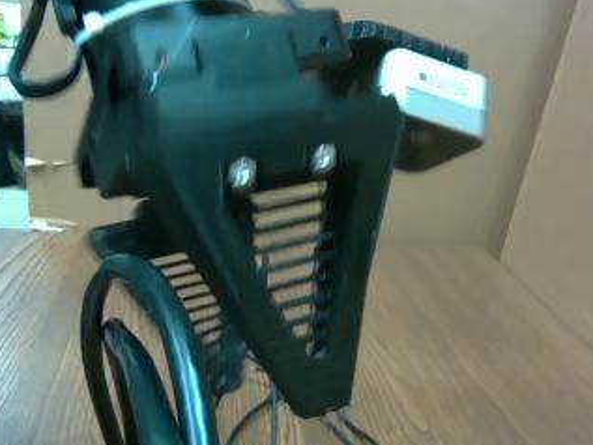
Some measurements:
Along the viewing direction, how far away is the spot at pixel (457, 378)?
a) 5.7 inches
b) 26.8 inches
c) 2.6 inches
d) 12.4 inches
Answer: b
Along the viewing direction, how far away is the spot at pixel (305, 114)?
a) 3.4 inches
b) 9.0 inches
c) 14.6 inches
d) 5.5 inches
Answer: d
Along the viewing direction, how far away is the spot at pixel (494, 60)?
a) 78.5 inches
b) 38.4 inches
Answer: b
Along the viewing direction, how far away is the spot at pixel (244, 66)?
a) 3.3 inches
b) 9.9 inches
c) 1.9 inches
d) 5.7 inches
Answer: d
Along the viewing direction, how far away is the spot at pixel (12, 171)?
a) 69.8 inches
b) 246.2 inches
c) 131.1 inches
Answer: c
